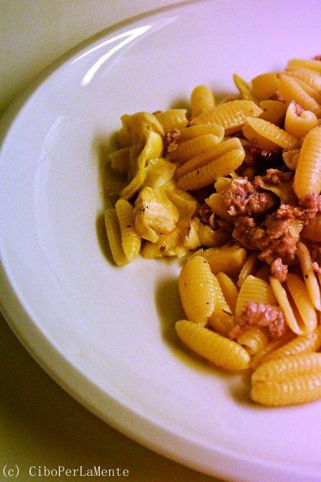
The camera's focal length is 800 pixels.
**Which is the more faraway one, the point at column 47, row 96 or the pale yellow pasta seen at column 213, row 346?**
The point at column 47, row 96.

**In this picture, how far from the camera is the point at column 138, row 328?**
Roughly 29.1 cm.

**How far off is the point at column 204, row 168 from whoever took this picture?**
Roughly 33.1 cm.

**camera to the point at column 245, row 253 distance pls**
Roughly 31.9 cm.

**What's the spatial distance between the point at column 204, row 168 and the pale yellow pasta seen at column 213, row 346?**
Roughly 8.3 cm.

